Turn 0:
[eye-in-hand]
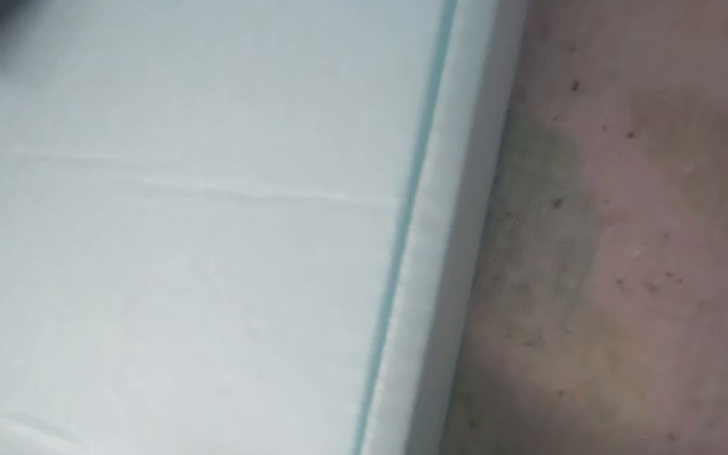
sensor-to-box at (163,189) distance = 9.1cm.
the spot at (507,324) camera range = 10.6cm.
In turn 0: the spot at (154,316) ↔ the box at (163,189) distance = 2.2cm.
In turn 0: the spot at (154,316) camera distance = 8.4cm.
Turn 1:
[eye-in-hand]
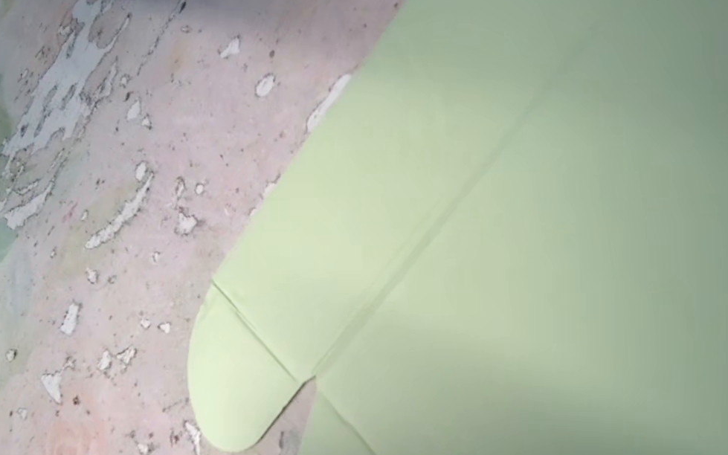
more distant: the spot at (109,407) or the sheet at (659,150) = The spot at (109,407).
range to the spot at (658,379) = 9.5cm.
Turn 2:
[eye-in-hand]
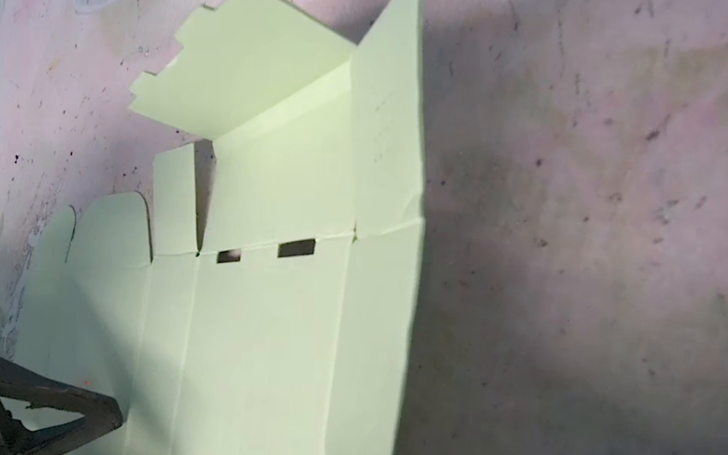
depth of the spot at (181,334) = 19.6cm.
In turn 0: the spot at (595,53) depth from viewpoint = 11.7cm.
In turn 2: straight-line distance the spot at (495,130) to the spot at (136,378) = 17.9cm.
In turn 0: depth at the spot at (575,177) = 11.0cm.
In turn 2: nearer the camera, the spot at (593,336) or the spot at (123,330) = The spot at (593,336).
